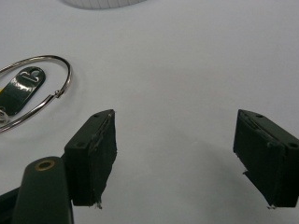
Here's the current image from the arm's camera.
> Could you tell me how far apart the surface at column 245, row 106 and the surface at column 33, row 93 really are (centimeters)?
16.1 centimetres.
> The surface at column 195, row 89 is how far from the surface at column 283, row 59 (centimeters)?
7.2 centimetres.
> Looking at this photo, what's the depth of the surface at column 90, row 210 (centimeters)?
11.5 centimetres.
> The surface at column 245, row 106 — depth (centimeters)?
13.4 centimetres.
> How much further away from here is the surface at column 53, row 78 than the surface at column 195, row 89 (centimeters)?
2.5 centimetres.
